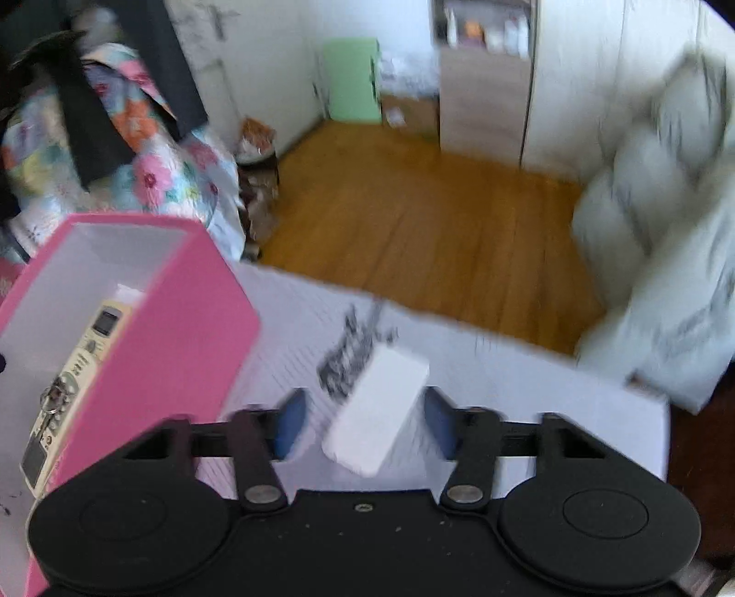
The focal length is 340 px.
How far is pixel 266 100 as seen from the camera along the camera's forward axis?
62.00 inches

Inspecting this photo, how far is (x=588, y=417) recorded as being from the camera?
0.197 m

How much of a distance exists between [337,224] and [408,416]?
4.333 ft

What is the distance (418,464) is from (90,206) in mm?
974

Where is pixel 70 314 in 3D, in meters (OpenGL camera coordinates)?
(-0.299, 0.005, -0.257)

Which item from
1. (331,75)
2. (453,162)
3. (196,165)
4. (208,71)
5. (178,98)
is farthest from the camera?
(331,75)

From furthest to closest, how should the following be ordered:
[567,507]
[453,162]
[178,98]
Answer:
[453,162] → [178,98] → [567,507]

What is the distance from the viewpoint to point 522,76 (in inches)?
46.63

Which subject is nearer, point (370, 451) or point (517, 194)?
point (370, 451)

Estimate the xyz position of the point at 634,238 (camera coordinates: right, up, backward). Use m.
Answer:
(0.568, 0.169, -0.535)

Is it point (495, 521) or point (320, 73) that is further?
point (320, 73)

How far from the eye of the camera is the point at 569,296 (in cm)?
110.6

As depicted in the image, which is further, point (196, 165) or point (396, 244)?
point (396, 244)

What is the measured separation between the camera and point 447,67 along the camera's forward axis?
1324mm

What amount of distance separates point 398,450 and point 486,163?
5.935 feet

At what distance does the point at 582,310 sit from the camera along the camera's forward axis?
106.5 centimetres

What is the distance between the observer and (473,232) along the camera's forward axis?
1.334 metres

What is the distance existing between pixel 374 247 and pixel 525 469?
1.217 metres

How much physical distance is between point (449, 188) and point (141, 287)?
4.908 feet

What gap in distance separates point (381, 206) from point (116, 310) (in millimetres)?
1339

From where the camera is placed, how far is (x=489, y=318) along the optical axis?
1.094 m

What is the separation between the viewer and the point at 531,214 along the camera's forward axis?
1.369m

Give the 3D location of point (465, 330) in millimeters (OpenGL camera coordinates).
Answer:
(77, -9, -248)
